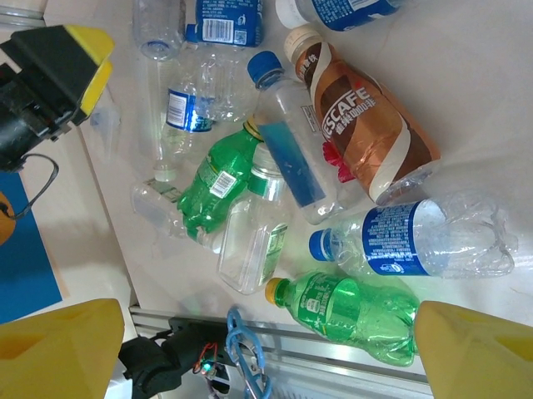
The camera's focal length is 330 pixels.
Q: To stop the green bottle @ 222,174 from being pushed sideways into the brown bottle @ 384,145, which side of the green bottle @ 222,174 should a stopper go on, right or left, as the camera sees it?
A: right
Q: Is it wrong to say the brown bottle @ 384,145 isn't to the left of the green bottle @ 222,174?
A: no
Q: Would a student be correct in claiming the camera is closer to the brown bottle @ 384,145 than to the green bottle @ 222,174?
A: yes
